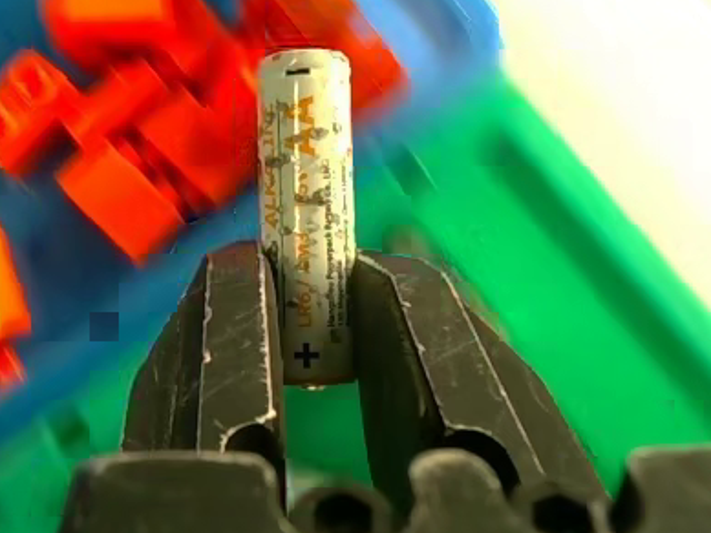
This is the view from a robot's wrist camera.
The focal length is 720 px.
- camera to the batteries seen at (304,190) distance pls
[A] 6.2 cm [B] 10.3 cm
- [B] 10.3 cm
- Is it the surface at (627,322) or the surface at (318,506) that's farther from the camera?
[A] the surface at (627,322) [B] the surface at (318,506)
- [A] the surface at (627,322)
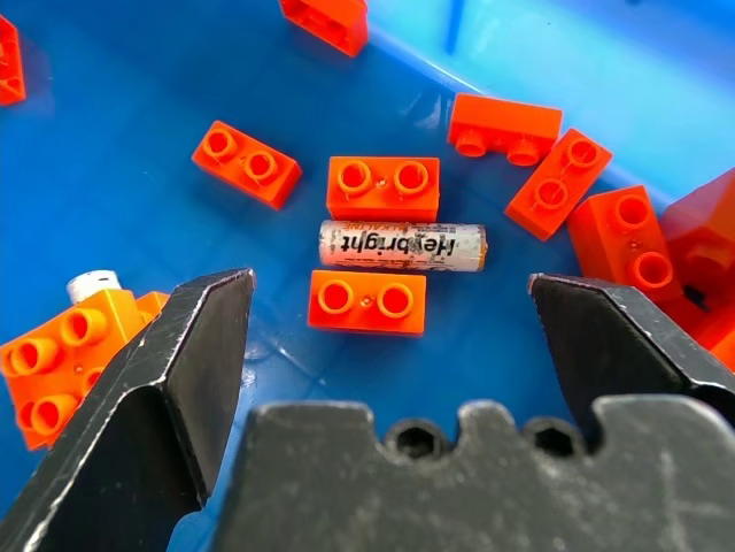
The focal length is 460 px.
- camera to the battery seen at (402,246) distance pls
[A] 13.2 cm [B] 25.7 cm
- [A] 13.2 cm
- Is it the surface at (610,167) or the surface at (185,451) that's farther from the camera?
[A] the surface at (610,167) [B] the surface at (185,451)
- [A] the surface at (610,167)
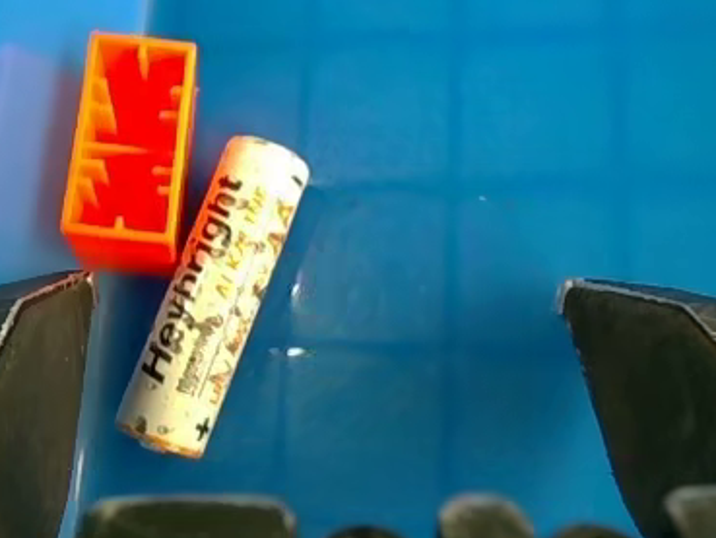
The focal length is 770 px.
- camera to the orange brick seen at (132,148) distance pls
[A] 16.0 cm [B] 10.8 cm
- [B] 10.8 cm
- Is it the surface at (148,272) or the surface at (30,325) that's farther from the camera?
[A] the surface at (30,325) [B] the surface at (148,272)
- [B] the surface at (148,272)
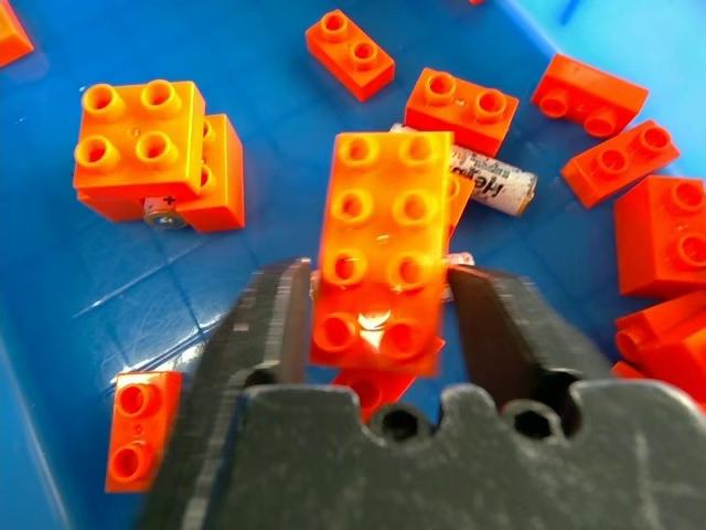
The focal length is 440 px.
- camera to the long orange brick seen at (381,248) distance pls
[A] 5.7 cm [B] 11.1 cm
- [B] 11.1 cm
